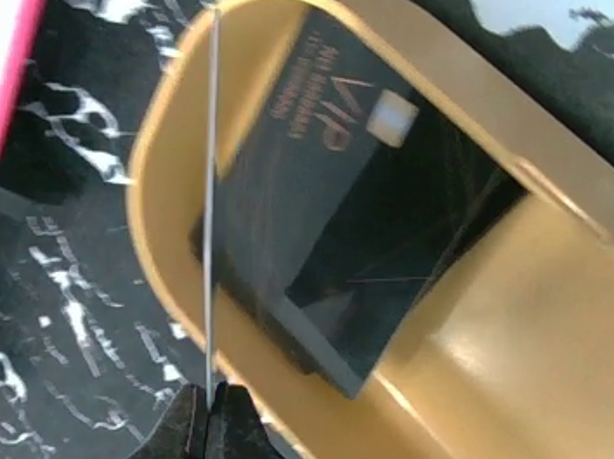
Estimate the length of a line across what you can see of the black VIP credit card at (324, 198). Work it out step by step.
Real size ≈ 6.2 cm
Endpoints: (247, 135), (431, 285)
Size in the image = √((431 - 247)² + (285 - 135)²) = 237 px
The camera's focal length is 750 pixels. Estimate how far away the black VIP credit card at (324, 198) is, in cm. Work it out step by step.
Distance from the camera = focal length · real size / size in the image = 750 · 6.2 / 237 = 19.6 cm
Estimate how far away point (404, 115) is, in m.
0.171
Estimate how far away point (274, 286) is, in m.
0.212
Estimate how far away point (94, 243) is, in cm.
30.9
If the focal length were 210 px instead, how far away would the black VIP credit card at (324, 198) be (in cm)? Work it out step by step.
Distance from the camera = focal length · real size / size in the image = 210 · 6.2 / 237 = 5.5 cm
